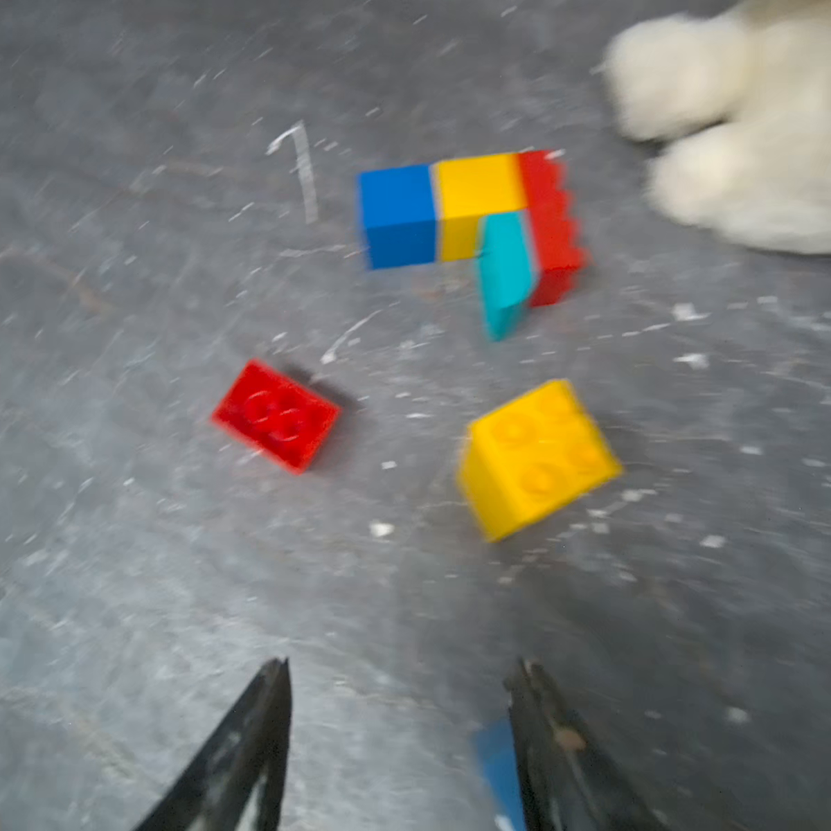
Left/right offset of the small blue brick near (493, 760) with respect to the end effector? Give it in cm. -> Right 3.2 cm
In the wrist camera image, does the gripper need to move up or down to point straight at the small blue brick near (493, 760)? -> Down
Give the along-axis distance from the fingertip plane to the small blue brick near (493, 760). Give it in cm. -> Approx. 4.3 cm
